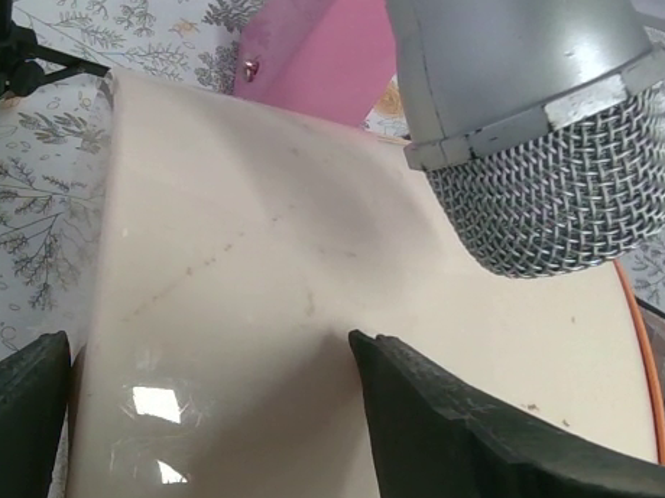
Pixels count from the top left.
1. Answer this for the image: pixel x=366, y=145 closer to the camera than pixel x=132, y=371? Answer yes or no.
No
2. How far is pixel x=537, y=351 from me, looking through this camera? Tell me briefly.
Maybe 7 inches.
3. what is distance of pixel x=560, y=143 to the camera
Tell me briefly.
Close to 5 inches.
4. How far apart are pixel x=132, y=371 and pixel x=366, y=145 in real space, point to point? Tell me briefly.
Estimated: 4 inches.
